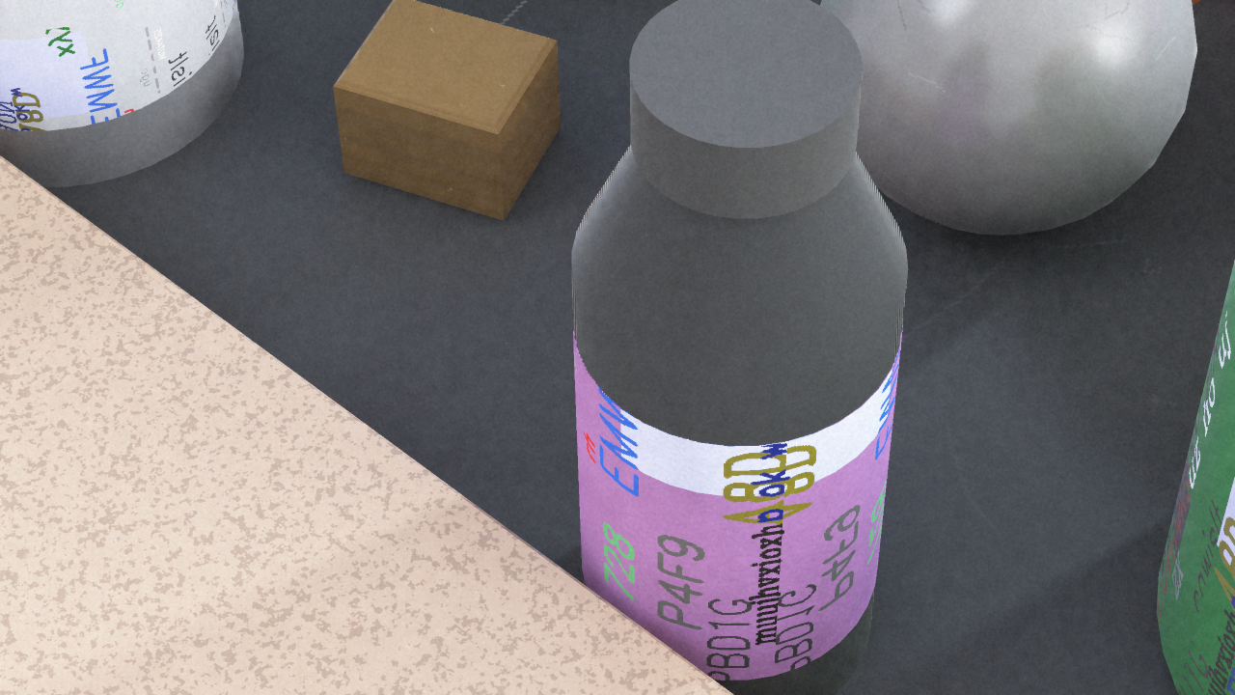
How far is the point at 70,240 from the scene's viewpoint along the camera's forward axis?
1.499 ft

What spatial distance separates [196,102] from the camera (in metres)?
0.506

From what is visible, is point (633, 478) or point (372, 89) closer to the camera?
point (633, 478)

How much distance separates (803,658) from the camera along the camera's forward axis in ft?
1.356

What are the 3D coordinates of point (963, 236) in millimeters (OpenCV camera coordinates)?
(63, -20, 493)

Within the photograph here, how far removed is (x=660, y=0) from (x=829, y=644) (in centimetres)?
16.8

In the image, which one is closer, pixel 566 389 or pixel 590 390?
pixel 590 390

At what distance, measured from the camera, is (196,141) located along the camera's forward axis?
511mm

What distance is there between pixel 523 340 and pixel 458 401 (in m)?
0.018

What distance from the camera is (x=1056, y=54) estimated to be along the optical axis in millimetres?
444

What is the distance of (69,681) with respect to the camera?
399mm

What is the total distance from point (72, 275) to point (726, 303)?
144mm

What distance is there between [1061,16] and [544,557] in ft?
0.409

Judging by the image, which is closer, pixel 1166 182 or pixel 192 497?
pixel 192 497

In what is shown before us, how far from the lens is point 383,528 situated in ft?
1.367

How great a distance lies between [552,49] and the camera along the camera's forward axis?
1.615 feet

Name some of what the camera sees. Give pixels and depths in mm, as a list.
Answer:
- bottle (739, 349): 357 mm

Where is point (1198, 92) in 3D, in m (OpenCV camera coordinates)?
(0.112, -0.049, 0.516)
